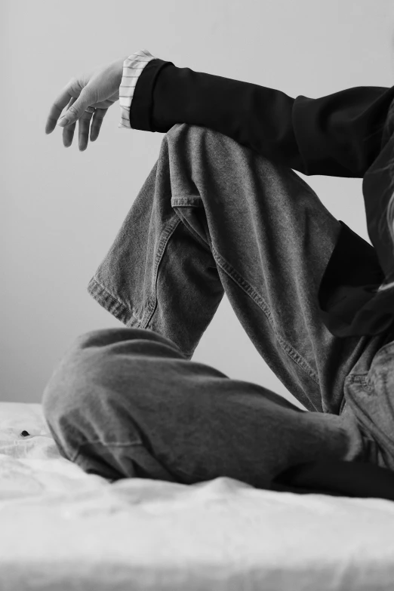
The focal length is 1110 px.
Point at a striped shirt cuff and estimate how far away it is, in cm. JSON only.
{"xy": [130, 82], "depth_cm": 160.3}
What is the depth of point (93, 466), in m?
1.237
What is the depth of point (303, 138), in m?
1.486
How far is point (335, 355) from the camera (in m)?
1.416
